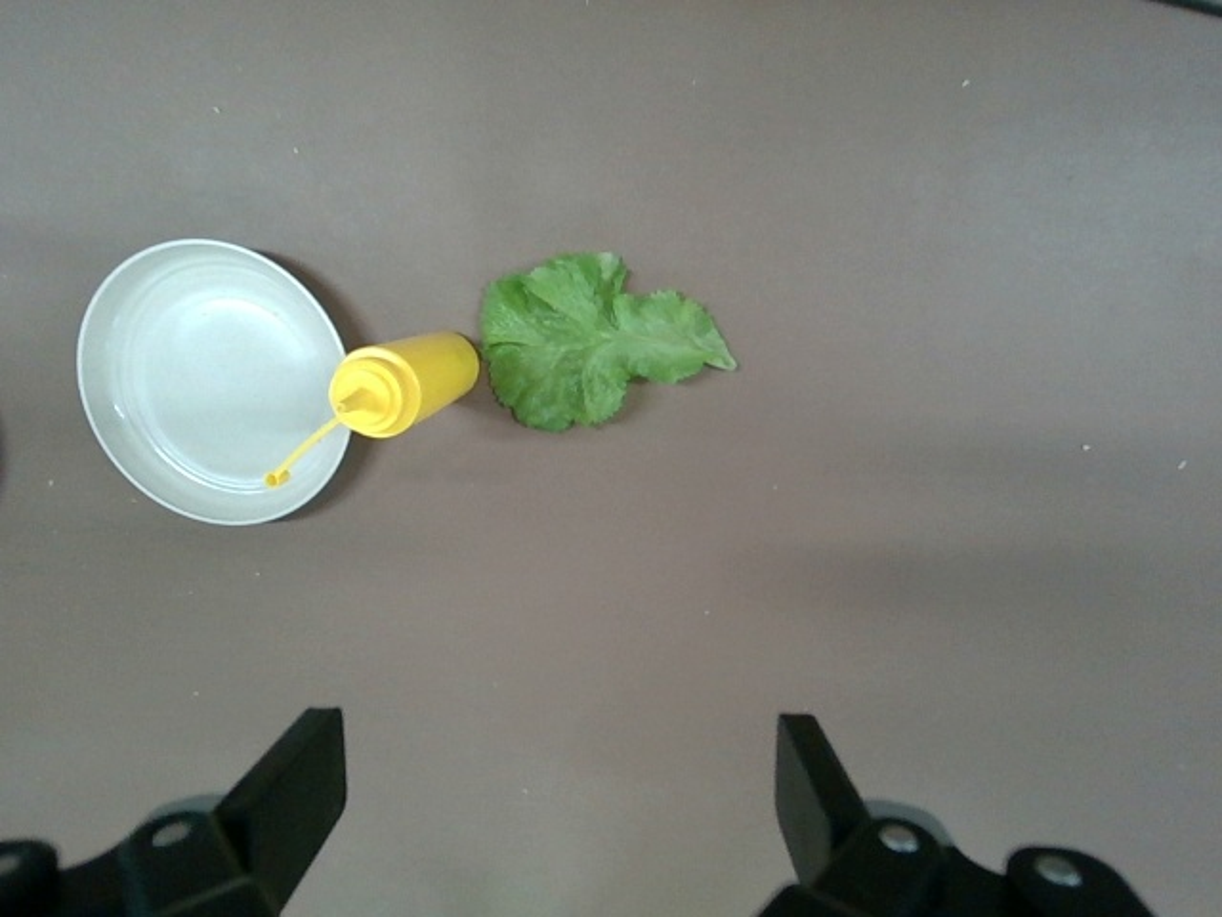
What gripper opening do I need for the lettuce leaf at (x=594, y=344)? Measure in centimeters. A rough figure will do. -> Approximately 10 centimeters.
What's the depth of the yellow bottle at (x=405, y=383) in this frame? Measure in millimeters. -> About 382 millimeters.
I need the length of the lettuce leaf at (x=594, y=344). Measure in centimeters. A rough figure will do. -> Probably 14 centimeters.
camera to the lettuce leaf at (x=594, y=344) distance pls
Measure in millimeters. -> Depth: 494 millimeters.
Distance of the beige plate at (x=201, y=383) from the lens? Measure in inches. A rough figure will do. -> About 21 inches from the camera.
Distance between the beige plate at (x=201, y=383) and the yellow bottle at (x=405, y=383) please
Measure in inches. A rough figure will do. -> 9 inches or so.
